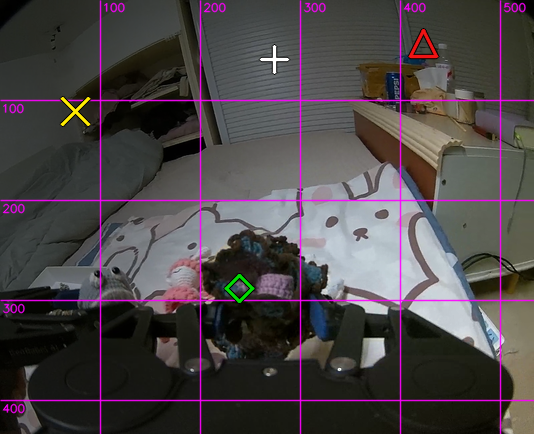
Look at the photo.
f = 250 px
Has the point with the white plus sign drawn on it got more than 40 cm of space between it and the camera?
yes
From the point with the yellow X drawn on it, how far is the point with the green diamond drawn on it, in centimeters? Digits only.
159
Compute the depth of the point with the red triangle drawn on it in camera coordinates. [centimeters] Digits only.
68
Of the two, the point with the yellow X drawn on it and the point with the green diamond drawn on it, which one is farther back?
point with the yellow X drawn on it
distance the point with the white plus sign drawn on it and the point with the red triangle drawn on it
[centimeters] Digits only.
65
